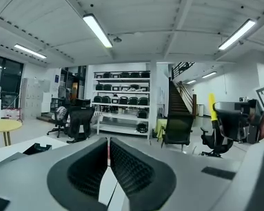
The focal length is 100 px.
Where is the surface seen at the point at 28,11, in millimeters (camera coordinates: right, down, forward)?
(-2064, -1922, 922)

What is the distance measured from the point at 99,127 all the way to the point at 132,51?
296.9 cm

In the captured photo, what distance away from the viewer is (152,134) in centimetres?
358.6

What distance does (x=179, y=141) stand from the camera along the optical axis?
6.575 ft

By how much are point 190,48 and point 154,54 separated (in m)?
1.34

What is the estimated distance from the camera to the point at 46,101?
4.22 meters

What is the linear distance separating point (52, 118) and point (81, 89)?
125.20 inches

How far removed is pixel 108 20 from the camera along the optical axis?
183.0cm

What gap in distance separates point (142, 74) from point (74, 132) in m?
2.79

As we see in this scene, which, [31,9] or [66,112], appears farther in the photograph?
[66,112]

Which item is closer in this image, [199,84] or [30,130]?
[30,130]

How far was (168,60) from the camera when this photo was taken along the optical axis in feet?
12.40

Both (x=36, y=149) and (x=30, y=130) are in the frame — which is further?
(x=30, y=130)

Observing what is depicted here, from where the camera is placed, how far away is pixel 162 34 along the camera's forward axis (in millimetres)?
2463

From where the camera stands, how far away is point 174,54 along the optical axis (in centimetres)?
372.0

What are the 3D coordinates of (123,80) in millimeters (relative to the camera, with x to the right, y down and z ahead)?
(-277, -863, 3630)

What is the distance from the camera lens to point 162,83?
575.2 cm
